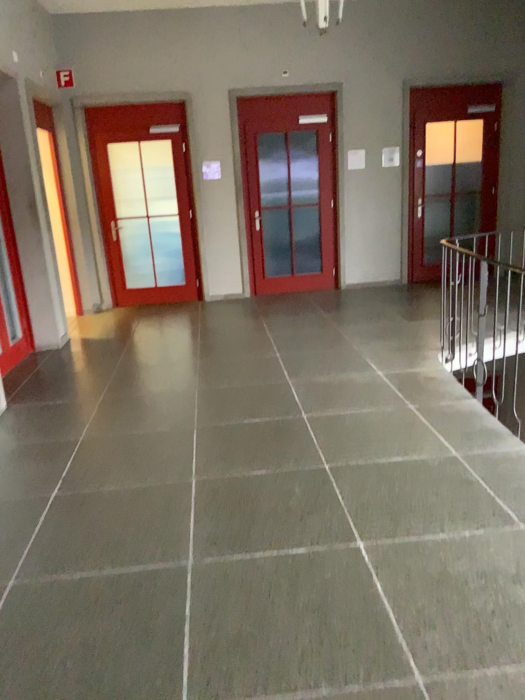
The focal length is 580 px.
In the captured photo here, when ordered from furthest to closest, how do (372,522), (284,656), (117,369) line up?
(117,369), (372,522), (284,656)

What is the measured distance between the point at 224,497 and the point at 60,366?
2746 mm

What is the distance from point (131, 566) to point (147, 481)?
69 centimetres

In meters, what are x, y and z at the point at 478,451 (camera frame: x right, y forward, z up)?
(1.16, 3.09, -0.58)

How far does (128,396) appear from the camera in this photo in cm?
417

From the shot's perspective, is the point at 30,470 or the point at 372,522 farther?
the point at 30,470

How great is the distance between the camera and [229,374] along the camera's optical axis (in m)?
4.49

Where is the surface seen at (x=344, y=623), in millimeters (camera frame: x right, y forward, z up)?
(278, 1935, -938)

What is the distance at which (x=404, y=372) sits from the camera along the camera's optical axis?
4359mm

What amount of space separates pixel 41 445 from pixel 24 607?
148 centimetres

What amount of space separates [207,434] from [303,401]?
2.46 ft

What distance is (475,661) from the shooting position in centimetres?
176

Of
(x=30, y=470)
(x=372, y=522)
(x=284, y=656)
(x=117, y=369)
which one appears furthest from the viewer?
(x=117, y=369)

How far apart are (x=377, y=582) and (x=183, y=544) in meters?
0.81

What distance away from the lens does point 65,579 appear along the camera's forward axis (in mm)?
2223

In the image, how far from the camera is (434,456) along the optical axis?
3051mm

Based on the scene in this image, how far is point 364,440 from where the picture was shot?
3279mm

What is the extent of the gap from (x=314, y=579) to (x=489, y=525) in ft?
2.70

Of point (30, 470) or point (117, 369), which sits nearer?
point (30, 470)

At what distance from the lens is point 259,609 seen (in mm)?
2008

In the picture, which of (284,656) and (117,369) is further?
(117,369)

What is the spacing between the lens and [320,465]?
3.03 metres

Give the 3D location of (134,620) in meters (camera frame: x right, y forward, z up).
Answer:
(-0.44, 1.99, -0.95)
